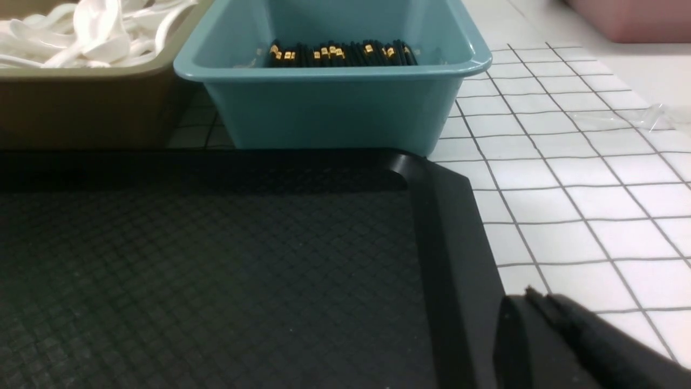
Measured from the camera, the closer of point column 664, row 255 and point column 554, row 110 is point column 664, row 255.
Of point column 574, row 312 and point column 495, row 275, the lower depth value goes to point column 574, row 312.
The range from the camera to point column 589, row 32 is 68.1 centimetres.
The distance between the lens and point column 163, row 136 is 42.1 centimetres.
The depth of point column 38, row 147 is 40.7 centimetres.
